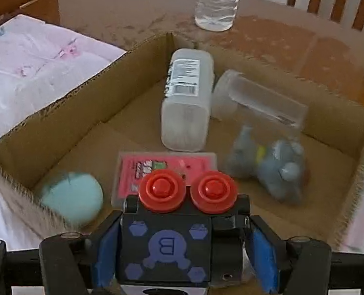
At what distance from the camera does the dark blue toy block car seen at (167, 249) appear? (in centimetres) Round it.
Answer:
Roughly 12 centimetres from the viewpoint.
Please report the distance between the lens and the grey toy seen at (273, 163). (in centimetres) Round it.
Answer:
29 centimetres from the camera.
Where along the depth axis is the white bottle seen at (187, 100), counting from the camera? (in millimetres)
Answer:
Roughly 302 millimetres from the viewpoint.
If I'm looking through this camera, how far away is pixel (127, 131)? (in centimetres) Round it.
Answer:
About 36 centimetres from the camera.
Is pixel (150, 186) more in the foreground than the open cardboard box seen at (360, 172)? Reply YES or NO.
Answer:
YES
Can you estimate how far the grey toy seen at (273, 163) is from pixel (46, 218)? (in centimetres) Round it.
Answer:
Best guess: 18 centimetres.
